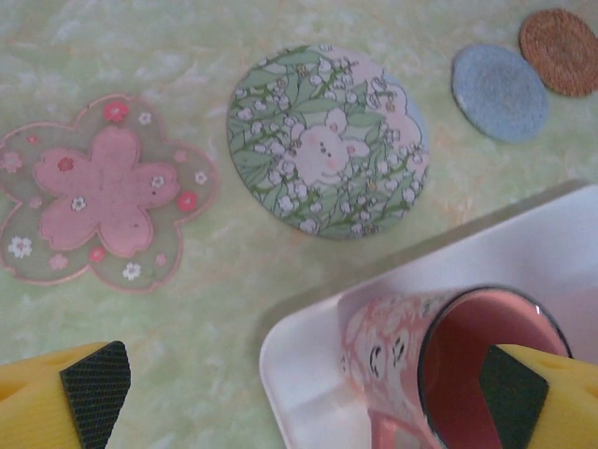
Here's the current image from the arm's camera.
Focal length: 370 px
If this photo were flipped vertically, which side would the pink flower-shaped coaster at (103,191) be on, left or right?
left
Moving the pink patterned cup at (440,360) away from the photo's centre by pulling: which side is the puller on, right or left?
right
